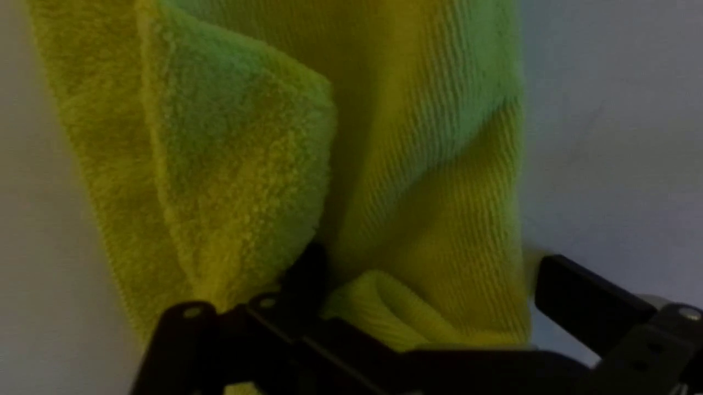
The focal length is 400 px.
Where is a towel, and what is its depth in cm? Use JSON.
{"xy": [284, 124], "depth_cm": 11.9}
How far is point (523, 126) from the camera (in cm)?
12.3
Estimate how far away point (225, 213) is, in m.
0.13
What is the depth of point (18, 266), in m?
0.17
